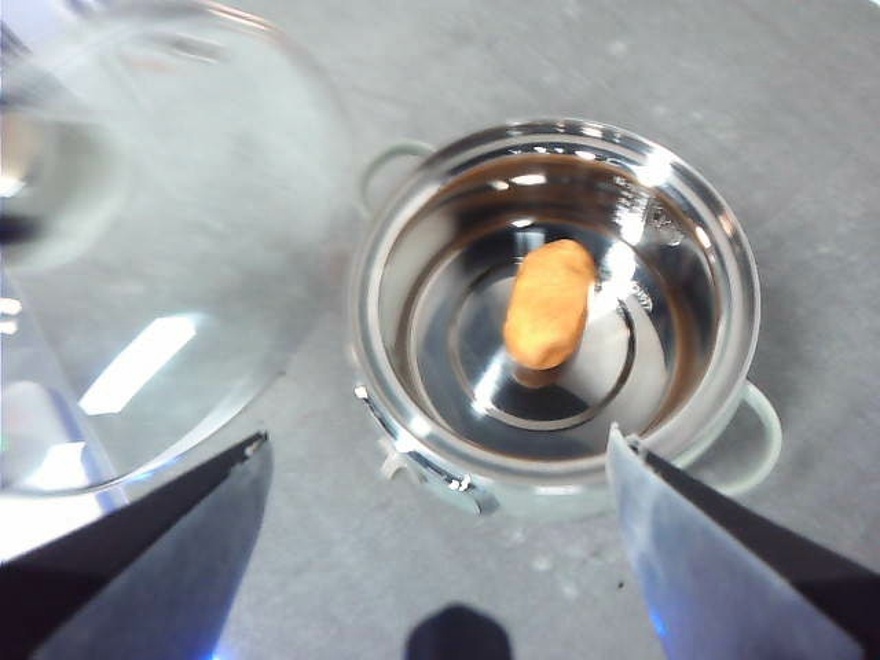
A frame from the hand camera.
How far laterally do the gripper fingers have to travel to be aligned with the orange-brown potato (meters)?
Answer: right: 0.06
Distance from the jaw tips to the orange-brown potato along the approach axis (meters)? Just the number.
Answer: 0.25
